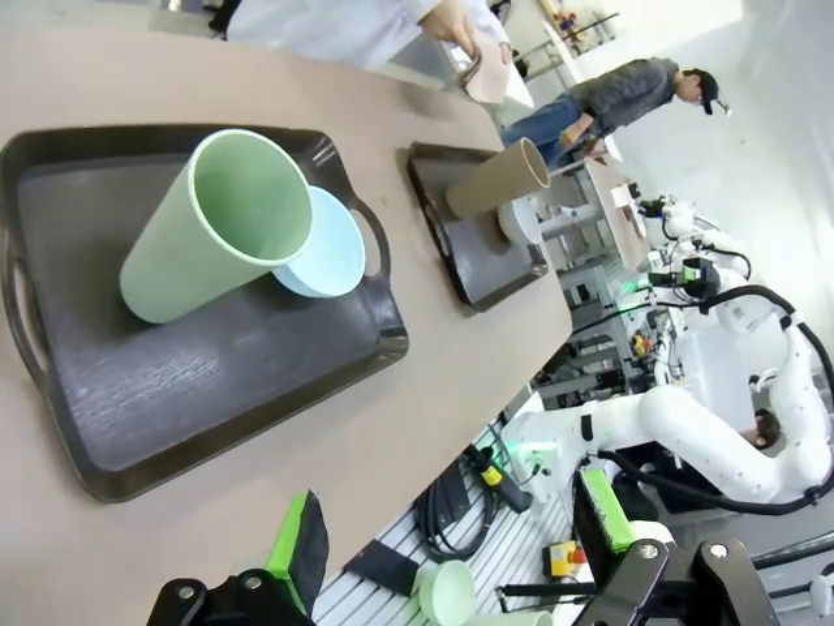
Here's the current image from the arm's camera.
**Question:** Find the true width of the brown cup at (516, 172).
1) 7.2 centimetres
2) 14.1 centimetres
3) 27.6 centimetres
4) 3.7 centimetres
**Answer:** 1)

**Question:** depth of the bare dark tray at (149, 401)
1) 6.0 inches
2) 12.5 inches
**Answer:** 2)

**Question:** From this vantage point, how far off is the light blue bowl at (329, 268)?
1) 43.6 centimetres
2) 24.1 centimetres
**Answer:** 1)

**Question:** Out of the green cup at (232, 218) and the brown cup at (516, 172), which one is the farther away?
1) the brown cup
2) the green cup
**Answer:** 1)

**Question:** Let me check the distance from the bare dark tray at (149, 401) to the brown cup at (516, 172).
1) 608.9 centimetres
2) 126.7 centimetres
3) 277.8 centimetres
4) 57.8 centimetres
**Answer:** 4)

